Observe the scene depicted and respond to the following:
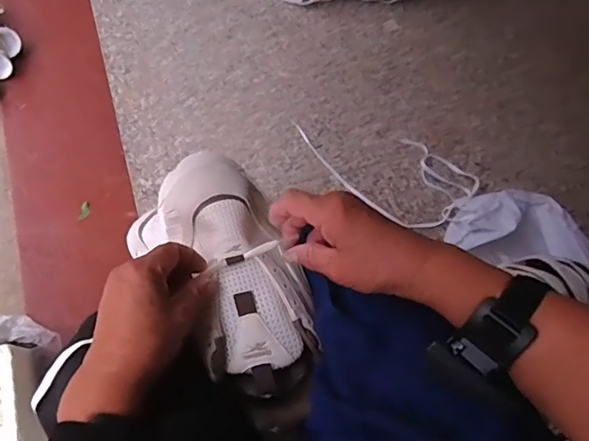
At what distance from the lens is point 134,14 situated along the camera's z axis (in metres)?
1.077

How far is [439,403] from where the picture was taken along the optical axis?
0.387 metres

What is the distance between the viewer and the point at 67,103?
3.137ft

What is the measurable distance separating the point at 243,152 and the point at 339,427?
67.9 centimetres

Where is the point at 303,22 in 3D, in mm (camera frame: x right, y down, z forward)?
(13, -433, 1137)

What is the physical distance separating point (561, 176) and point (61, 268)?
3.066ft

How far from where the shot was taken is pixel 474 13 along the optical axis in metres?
1.169

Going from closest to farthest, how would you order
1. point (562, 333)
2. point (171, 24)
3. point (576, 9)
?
point (562, 333), point (171, 24), point (576, 9)

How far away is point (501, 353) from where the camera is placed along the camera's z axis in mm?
360

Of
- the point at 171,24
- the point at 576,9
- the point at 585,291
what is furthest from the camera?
the point at 576,9

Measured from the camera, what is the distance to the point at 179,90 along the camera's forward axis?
1.018 metres

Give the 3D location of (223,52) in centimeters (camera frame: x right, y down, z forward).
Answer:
(-15.6, -35.5, 107.5)

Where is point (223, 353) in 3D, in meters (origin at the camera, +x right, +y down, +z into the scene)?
(-0.059, 0.107, 0.408)

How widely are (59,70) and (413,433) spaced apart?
3.065ft

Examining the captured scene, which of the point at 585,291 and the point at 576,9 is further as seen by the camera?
the point at 576,9

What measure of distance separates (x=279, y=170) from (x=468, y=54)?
496 millimetres

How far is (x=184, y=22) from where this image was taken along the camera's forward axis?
42.94 inches

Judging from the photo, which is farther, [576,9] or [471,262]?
[576,9]

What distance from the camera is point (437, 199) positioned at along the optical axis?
3.286 feet

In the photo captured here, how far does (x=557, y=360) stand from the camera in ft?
1.124

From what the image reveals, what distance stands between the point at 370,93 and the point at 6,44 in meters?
0.735

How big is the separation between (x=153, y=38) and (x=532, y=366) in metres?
0.973

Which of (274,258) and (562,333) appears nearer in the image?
(562,333)
